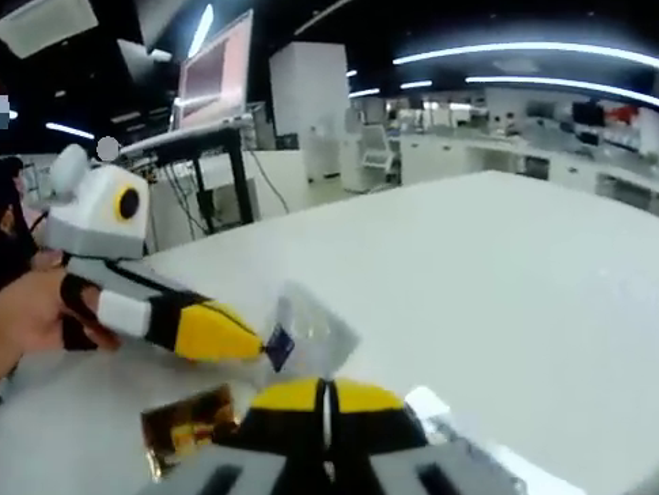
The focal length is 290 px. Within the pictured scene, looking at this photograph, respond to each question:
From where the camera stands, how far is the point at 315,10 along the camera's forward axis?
2954 millimetres

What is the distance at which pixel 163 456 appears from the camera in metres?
0.105

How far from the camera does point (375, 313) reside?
232mm

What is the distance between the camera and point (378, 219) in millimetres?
447

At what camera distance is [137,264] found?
7.23 inches

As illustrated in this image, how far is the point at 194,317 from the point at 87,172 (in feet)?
0.430

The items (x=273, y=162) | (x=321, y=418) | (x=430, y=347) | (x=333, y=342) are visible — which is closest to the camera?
(x=321, y=418)

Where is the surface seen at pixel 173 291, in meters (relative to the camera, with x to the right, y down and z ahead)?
(-0.100, 0.028, 0.163)

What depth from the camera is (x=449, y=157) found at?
2.327 meters

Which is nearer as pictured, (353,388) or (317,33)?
(353,388)

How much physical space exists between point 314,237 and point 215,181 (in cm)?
157.7

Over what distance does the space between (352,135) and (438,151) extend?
1.342 meters

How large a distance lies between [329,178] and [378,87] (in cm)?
231.9

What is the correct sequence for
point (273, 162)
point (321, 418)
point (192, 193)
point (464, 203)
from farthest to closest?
point (273, 162), point (192, 193), point (464, 203), point (321, 418)

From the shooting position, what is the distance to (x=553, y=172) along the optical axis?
1.548 metres

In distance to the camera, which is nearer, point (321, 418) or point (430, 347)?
point (321, 418)

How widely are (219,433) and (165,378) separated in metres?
0.073

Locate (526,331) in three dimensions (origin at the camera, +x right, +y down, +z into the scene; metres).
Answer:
(0.159, 0.066, 0.183)

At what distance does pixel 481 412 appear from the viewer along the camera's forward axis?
0.424 feet

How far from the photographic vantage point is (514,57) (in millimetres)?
3150

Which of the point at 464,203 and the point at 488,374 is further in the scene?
the point at 464,203

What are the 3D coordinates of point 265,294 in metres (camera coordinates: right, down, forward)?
(-0.062, 0.045, 0.271)

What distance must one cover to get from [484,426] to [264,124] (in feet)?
16.932
